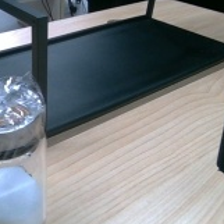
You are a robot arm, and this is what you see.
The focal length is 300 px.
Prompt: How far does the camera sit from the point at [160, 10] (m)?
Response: About 0.777 m.

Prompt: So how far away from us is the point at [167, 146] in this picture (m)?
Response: About 0.358 m.

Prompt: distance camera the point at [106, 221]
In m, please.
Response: About 0.266 m.

